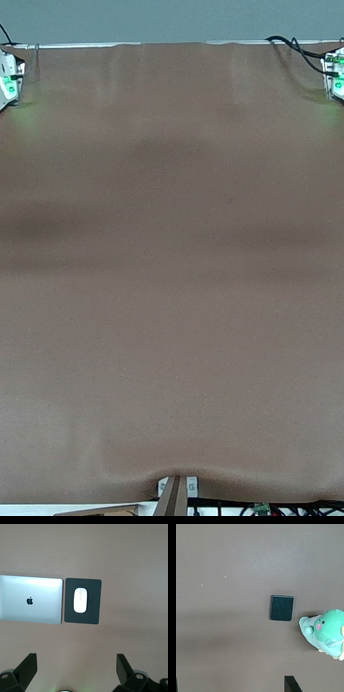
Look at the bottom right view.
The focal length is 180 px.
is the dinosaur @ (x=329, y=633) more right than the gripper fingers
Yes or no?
yes

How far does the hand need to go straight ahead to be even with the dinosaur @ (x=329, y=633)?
28.8 centimeters

